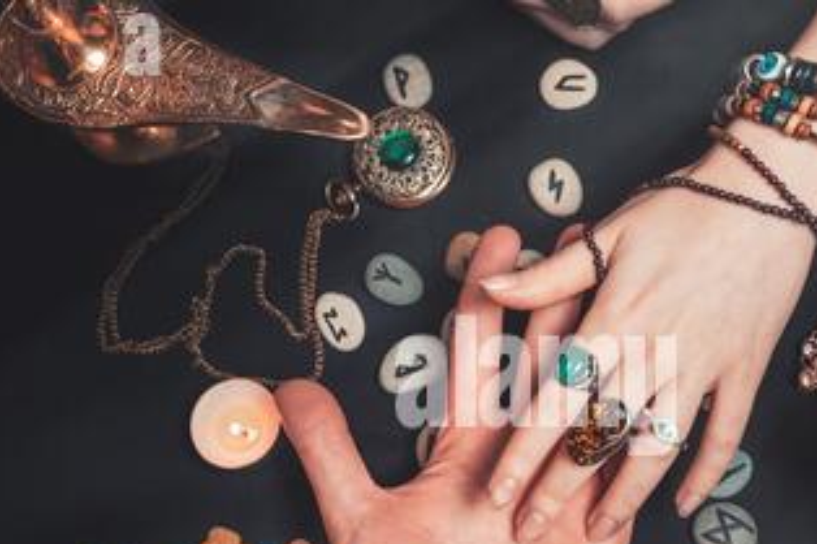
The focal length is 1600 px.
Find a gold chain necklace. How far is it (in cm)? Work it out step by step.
Location: (378, 170)
Endpoints: (105, 352), (448, 136)
Size in pixels = sqrt((448 - 105)^2 + (352 - 136)^2) = 405 px
True size ≈ 17.0 cm
Depth = focal length * true size / size in pixels = 1600 * 17.0 / 405 = 67.2 cm
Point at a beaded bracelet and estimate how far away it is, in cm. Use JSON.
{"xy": [800, 113], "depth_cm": 64.6}
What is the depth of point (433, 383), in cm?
65.8
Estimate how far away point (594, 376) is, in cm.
63.0
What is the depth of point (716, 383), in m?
0.650
